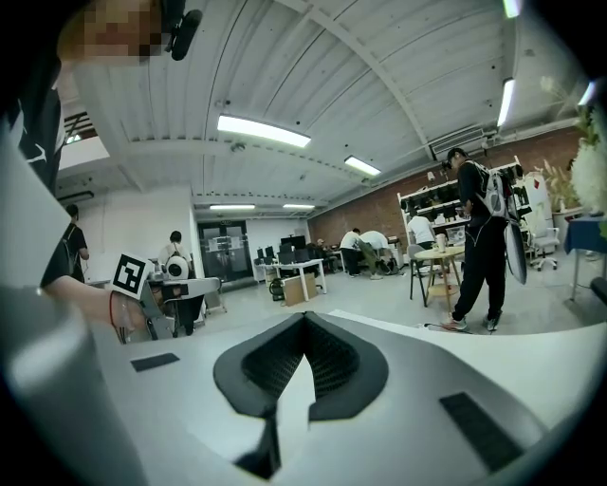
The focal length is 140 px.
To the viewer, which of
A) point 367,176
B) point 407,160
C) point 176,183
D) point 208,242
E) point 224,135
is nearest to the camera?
point 224,135

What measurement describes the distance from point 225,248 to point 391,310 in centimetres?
551.0

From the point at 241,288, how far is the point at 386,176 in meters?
6.275

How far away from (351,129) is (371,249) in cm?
263.6

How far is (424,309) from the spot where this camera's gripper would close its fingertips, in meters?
2.152

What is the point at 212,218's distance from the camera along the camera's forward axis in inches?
170.13

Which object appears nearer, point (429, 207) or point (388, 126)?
point (388, 126)

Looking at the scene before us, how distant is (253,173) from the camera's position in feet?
9.701

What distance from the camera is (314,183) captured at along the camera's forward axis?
405.7cm

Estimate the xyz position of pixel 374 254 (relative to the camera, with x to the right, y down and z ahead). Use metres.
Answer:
(1.743, 0.301, 3.342)

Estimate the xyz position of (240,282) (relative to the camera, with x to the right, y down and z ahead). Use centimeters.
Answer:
(-244.8, 153.6, 519.5)

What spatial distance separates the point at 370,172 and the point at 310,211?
11.246 feet

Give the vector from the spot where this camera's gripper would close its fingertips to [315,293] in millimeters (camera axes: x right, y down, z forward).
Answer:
(252, 1022, 2814)

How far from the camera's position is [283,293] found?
2979mm

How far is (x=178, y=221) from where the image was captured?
2.356m

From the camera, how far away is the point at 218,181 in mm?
2910

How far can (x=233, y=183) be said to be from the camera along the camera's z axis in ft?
10.411

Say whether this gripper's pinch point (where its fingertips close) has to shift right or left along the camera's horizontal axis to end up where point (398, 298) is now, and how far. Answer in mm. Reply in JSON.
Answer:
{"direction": "right", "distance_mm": 1508}

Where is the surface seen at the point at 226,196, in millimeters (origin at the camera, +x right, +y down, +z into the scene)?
(-2217, -1310, 3722)

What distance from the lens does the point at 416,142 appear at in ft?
7.640

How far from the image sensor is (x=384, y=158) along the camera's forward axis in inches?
118.15

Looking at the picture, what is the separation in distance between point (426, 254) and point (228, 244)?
5.825 m

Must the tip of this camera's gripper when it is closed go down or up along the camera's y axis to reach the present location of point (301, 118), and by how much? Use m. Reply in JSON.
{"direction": "up", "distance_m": 1.885}

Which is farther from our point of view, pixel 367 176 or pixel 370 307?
pixel 367 176

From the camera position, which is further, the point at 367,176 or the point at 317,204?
the point at 317,204

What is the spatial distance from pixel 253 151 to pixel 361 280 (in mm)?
3669

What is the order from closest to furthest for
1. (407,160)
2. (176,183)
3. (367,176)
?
1. (176,183)
2. (407,160)
3. (367,176)
